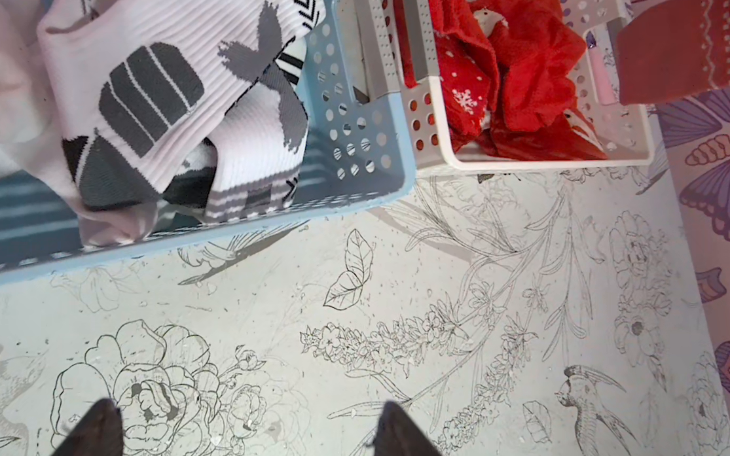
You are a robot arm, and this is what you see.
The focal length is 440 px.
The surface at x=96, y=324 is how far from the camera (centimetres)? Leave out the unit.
24.8
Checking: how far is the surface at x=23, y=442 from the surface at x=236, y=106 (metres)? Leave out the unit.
0.217
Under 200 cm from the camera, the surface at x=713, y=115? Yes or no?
Yes.
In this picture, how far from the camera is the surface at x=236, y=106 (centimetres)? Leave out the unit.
24.6
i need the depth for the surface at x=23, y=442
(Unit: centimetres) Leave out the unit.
22.2
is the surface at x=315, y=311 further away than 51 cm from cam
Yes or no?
No.
